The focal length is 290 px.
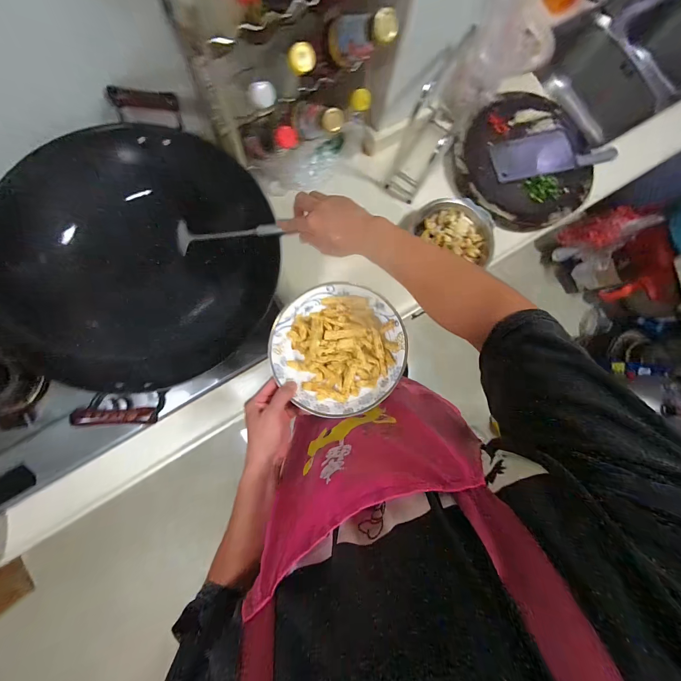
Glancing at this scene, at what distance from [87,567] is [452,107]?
2.533 m

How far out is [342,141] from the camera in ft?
2.321

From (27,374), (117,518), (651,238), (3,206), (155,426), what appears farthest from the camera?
(117,518)

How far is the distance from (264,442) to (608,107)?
1567 millimetres

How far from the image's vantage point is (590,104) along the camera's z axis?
1.048 metres

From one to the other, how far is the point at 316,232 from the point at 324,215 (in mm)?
25

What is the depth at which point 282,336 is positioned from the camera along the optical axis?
47.8 centimetres

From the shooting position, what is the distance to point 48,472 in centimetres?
63.5

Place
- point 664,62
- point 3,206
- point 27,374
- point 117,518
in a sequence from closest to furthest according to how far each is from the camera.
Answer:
point 3,206, point 27,374, point 664,62, point 117,518

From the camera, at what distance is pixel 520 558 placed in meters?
0.172

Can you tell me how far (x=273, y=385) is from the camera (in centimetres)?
44.4

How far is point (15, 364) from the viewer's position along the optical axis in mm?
568

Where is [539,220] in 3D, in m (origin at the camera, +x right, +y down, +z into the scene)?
(0.494, -0.299, 0.715)

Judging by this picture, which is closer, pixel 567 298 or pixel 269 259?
pixel 269 259

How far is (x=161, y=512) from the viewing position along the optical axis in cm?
180.0

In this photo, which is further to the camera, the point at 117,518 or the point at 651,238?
the point at 117,518

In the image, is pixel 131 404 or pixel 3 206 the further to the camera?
pixel 131 404

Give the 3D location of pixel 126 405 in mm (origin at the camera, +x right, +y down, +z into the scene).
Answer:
(-454, 139, 612)

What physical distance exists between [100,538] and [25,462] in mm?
1406

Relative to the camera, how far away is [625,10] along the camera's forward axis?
0.895 meters

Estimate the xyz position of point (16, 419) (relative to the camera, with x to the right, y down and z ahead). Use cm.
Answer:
(-66.5, 16.3, 59.1)

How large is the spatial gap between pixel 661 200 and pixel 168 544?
305.6cm

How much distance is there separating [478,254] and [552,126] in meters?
0.401
